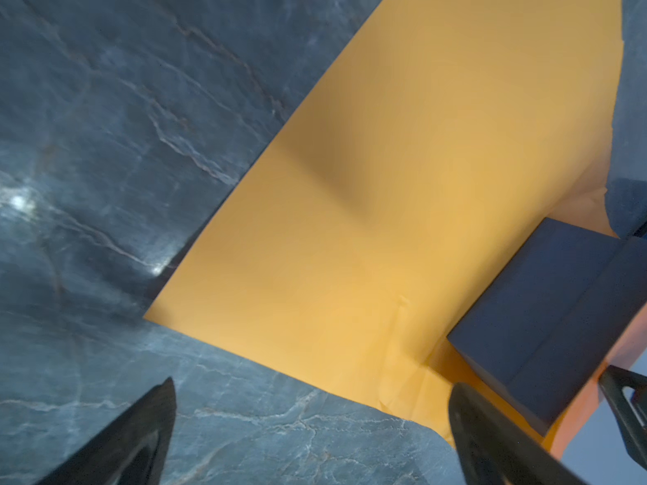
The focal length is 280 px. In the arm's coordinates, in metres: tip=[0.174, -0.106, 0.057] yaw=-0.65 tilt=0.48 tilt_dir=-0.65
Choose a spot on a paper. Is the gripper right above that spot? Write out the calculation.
Paper: at (396, 192)
Spot straight below the gripper: (253, 313)
Offset right in the picture ≈ 0.080 m
Offset up in the picture ≈ 0.045 m
Picture right, in the arm's axes = (cos(yaw), sin(yaw)) = (cos(-0.65), sin(-0.65)) = (0.796, -0.605)
Picture up, in the arm's axes = (-sin(yaw), cos(yaw)) = (0.605, 0.796)
Move = offset right * picture right + offset up * picture up = 0.080 * (0.796, -0.605) + 0.045 * (0.605, 0.796) = (0.091, -0.013) m
New position = tip + move = (0.174, -0.106) + (0.091, -0.013) = (0.265, -0.119) m
Length of the move = sqrt(0.091^2 + (-0.013)^2) = 0.092 m
Lined up (within 0.02 m)? 0.092 >= 0.02, so no
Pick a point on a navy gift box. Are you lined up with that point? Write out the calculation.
Navy gift box: at (545, 308)
Spot straight below the gripper: (253, 313)
Offset right in the picture ≈ 0.197 m
Offset up in the picture ≈ -0.039 m
Picture right, in the arm's axes = (cos(yaw), sin(yaw)) = (cos(-0.65), sin(-0.65)) = (0.796, -0.605)
Picture up, in the arm's axes = (-sin(yaw), cos(yaw)) = (0.605, 0.796)
Move = offset right * picture right + offset up * picture up = 0.197 * (0.796, -0.605) + (-0.039) * (0.605, 0.796) = (0.133, -0.150) m
New position = tip + move = (0.174, -0.106) + (0.133, -0.150) = (0.307, -0.256) m
Length of the move = sqrt(0.133^2 + (-0.150)^2) = 0.200 m
Lined up (within 0.02 m)? 0.200 >= 0.02, so no
